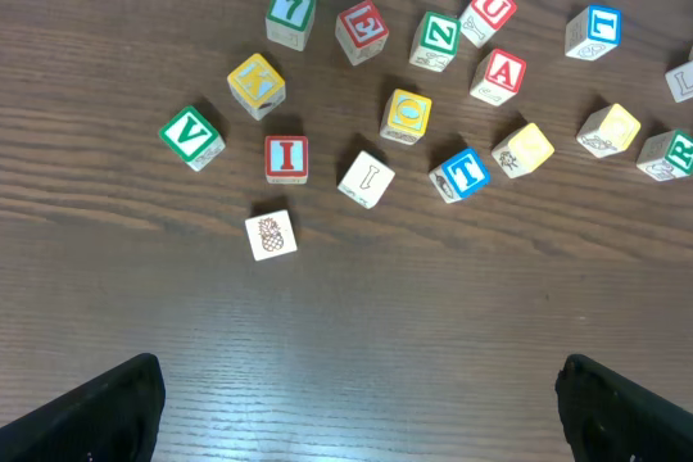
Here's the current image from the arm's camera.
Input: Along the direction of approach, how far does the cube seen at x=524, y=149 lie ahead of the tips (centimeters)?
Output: approx. 25.2 cm
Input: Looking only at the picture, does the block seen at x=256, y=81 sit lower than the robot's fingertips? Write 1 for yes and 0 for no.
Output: 0
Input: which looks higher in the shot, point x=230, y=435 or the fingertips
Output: the fingertips
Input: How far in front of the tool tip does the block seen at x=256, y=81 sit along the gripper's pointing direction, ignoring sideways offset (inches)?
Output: approx. 9.6 in
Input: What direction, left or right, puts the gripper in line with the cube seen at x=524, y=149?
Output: right
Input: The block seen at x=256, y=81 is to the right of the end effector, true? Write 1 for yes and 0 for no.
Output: 0
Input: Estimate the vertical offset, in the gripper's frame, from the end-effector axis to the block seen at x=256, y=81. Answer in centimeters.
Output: up 3.7 cm
